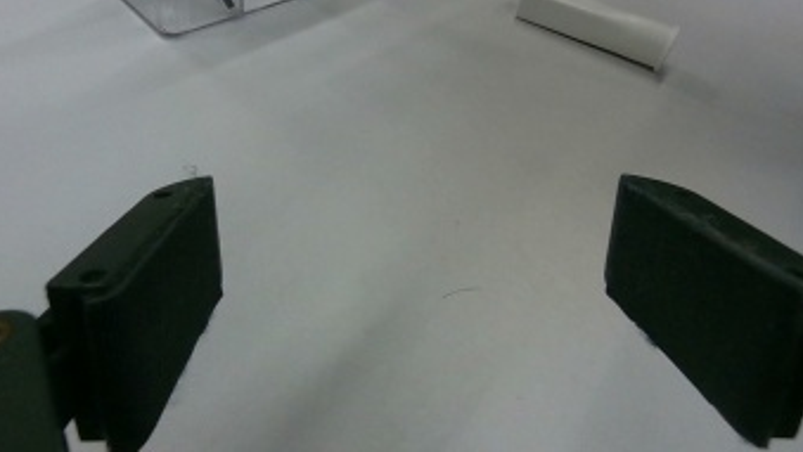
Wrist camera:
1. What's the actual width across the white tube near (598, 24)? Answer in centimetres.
2.2cm
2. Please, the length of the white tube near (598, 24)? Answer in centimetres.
8.9cm
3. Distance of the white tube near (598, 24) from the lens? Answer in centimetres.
29.6cm
